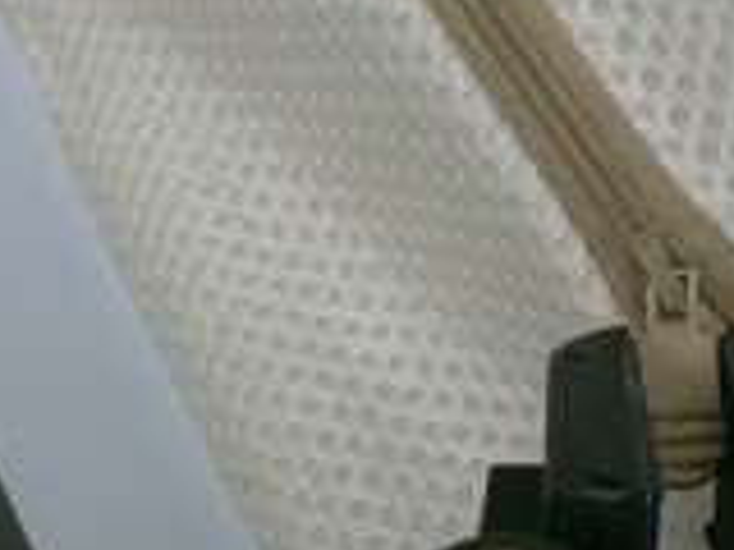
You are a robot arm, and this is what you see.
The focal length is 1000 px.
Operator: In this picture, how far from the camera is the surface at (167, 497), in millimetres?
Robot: 147 mm
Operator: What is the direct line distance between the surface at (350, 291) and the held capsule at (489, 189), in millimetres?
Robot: I can't tell, because I don't see any held capsule.
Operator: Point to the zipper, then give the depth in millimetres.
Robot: (470, 6), 118 mm
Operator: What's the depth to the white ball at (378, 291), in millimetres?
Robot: There isn't a white ball in this view.
